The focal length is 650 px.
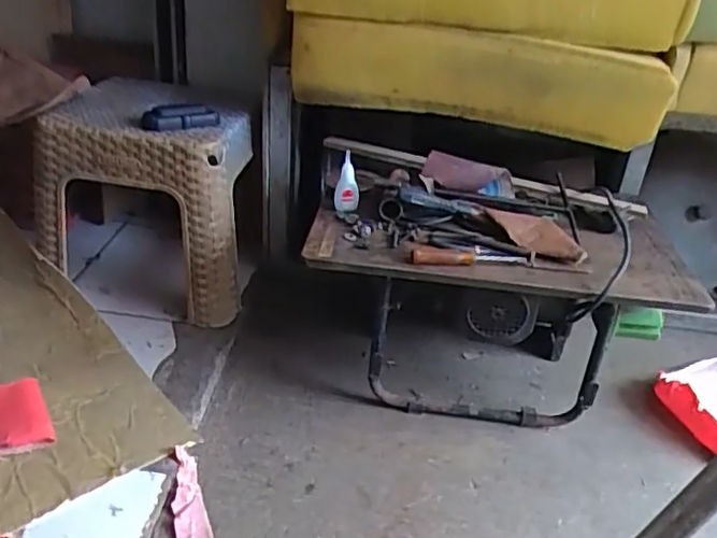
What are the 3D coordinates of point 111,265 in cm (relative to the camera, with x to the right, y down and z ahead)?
(-42.3, -0.6, 111.4)

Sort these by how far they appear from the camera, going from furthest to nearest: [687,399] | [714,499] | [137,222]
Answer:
[137,222], [687,399], [714,499]

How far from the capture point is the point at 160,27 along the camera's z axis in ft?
3.34

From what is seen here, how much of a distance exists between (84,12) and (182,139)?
39.7cm

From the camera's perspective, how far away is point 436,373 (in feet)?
3.29

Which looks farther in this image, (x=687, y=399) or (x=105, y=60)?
(x=105, y=60)

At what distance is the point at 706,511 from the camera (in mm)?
403

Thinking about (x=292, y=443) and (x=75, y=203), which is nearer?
(x=292, y=443)

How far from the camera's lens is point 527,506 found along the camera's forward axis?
2.624ft

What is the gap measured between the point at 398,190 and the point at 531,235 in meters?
0.19

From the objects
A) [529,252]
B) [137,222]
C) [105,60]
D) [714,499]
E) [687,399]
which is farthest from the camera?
[137,222]

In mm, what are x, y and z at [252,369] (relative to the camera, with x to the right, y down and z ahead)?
(-158, 150, 968)

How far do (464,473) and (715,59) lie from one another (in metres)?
0.70

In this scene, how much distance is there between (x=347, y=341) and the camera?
1052mm

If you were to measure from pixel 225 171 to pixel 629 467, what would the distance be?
0.68 m

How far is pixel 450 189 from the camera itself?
0.92m

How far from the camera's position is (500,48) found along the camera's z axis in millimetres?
905

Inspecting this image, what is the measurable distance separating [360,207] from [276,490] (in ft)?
1.28

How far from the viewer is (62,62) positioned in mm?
1113

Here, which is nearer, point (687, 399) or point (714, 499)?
point (714, 499)

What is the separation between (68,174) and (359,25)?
1.477 feet

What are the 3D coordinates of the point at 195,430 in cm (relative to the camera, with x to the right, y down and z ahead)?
(-20.8, 20.6, 83.0)

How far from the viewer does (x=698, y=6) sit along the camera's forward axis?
954 millimetres
